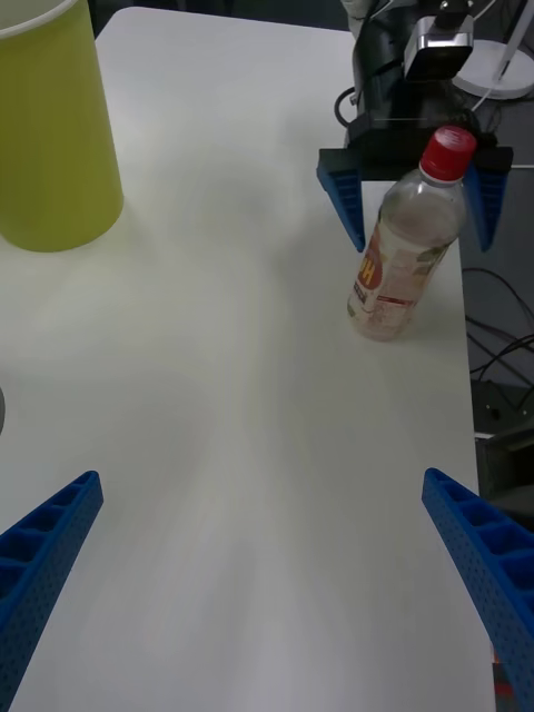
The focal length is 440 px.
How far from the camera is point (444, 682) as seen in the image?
0.30m

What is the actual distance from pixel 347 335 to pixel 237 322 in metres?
0.11

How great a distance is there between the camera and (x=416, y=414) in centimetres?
40.0

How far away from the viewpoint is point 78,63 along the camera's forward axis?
367 mm

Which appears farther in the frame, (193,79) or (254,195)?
(193,79)

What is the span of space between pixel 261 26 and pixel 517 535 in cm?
89.6

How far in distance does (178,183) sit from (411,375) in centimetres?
37.3

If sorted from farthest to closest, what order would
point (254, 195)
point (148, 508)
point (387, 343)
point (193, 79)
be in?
point (193, 79) > point (254, 195) > point (387, 343) > point (148, 508)

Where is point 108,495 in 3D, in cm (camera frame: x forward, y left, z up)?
(36.7, 13.2, -11.6)

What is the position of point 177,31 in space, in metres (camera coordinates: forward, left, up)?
(0.744, 0.151, 0.561)

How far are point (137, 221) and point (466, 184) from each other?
363 mm

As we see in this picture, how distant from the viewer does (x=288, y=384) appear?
16.38 inches

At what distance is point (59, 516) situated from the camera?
137 millimetres

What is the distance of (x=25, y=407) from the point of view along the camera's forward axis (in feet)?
1.33

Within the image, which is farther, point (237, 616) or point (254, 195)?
point (254, 195)

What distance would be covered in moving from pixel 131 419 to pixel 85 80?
1.000 ft

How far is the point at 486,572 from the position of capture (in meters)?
0.11

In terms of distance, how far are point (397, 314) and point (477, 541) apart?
0.963ft

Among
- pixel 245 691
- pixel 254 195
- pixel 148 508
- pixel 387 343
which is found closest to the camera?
pixel 245 691

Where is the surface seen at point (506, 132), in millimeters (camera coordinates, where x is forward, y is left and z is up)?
(2027, -1130, 1056)

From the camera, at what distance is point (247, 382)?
0.42 meters

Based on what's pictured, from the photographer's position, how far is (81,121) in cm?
40.0

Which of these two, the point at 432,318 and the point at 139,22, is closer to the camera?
the point at 432,318
